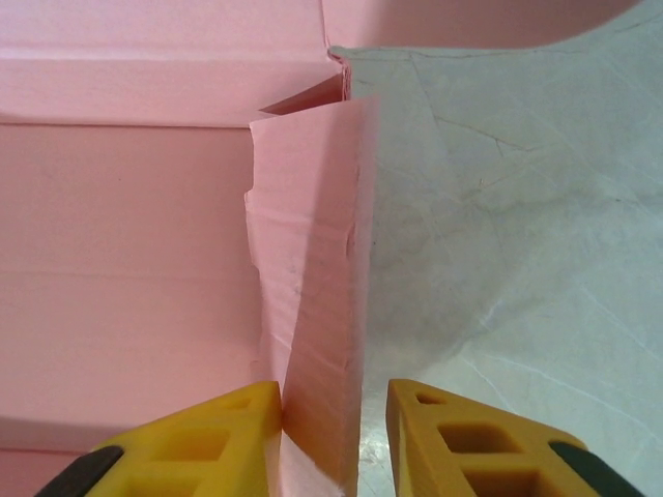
Identify whichever of the spot at pixel column 337, row 271 and the spot at pixel column 637, row 456 lies farther from the camera. Answer in JSON.
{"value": "spot at pixel column 637, row 456"}
Which has the larger depth value, the spot at pixel column 430, row 350 or the spot at pixel column 341, row 379? Answer in JSON.
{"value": "spot at pixel column 430, row 350"}
what is distance of the spot at pixel column 416, row 177 to the camera
Measure in millimetres. Answer in JSON.
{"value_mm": 111}
